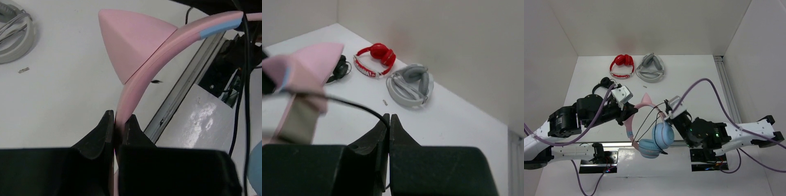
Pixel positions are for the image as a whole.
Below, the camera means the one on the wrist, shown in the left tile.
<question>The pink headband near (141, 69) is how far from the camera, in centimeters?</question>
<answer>Maybe 11.4 cm.</answer>
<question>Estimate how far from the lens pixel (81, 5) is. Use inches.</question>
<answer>Roughly 24.9 in.</answer>
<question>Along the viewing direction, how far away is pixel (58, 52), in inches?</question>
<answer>22.5 in or so.</answer>
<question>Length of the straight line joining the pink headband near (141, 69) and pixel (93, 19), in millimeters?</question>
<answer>About 572 mm apart.</answer>
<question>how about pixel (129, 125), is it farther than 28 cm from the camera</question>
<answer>No</answer>
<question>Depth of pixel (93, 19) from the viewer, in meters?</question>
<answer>It's 0.617 m away.</answer>
